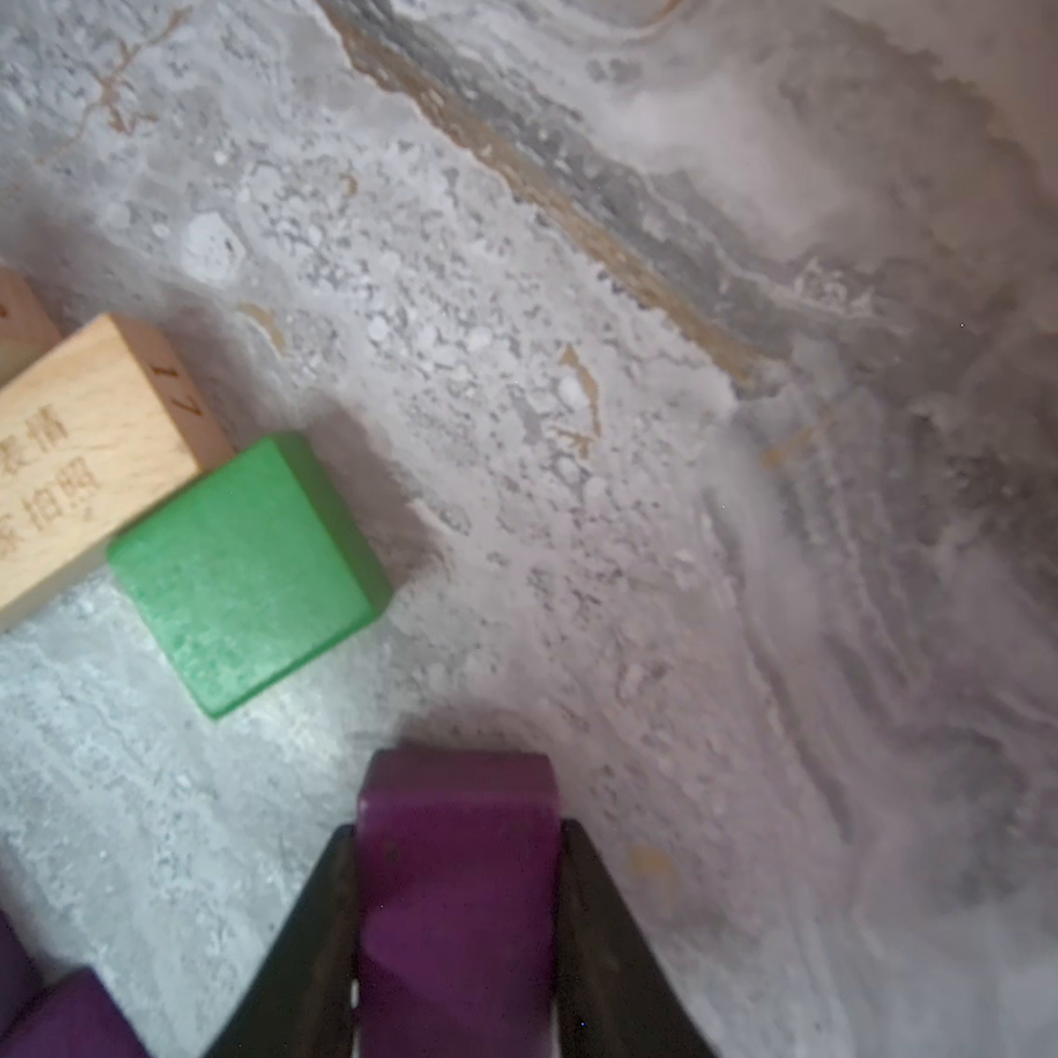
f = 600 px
Q1. With x increasing rightward in the image, would sorting the list [the purple brick at pixel (x=458, y=824), the green block at pixel (x=251, y=575)] by ascending x leave it unchanged?
[A] yes
[B] no
A1. B

Q2. Reading the image from its top edge downward, does the green block at pixel (x=251, y=575) come before the purple brick at pixel (x=458, y=824)?
[A] yes
[B] no
A2. A

Q3. Which way, rightward or leftward in the camera's view, must the purple brick at pixel (x=458, y=824) be slid to knock into the green block at pixel (x=251, y=575)?
[A] rightward
[B] leftward
A3. B

